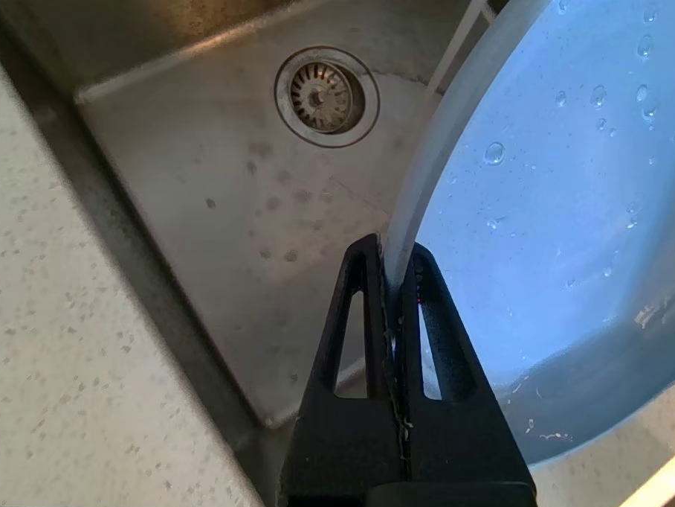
How wide is the drain strainer located at x=325, y=86 where the fingers would close on it? A rough figure will do. Spell it out.
twelve centimetres
Estimate the distance from the camera to the drain strainer located at x=325, y=86. A rough figure will do. Spell it out.
fifty-four centimetres
